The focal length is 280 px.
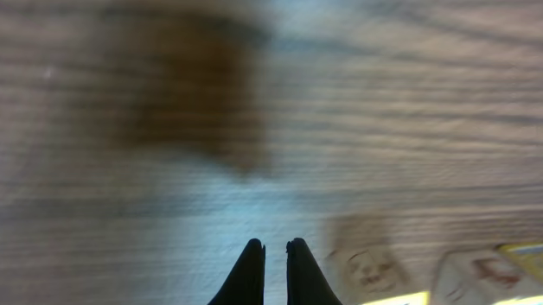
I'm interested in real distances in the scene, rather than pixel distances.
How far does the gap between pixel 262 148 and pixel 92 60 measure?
64 mm

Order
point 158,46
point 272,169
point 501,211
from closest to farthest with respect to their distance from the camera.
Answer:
point 158,46 → point 272,169 → point 501,211

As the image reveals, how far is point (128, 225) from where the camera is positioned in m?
0.114

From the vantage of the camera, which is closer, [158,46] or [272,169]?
[158,46]

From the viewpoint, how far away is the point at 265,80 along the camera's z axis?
0.327 feet

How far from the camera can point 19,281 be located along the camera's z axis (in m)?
0.117

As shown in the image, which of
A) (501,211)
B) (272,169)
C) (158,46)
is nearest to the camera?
(158,46)

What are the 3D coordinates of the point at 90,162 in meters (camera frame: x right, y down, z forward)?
(-0.066, 0.004, 0.102)

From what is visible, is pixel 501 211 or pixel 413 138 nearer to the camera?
pixel 413 138

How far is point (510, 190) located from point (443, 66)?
78 millimetres

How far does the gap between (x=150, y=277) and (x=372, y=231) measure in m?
0.105

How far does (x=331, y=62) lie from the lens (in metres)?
0.100

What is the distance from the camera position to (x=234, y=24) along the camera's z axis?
0.301ft

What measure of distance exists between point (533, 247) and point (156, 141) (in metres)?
0.196

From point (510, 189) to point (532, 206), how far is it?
2.0 cm

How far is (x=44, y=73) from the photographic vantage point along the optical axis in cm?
8.9

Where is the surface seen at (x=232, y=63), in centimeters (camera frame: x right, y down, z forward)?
(-1.3, -3.0, 9.6)

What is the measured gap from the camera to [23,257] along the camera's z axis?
0.372 ft

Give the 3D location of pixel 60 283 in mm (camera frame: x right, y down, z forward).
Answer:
(-92, 57, 121)

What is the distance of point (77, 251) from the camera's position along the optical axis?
11.6 cm

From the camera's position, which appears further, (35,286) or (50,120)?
(35,286)

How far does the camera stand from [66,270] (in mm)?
118

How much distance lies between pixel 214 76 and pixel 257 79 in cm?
1.5
